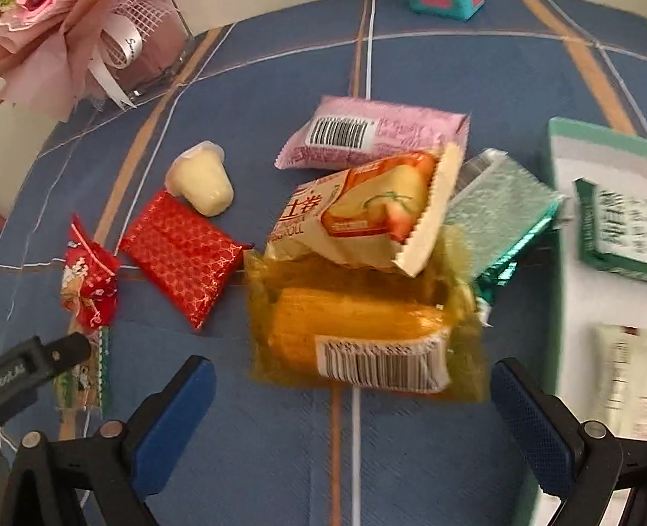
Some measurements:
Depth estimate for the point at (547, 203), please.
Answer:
4.4 inches or so.
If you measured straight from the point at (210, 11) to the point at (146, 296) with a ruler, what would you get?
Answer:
Approximately 16.6 inches.
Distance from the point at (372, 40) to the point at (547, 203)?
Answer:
Estimated: 9.4 inches.
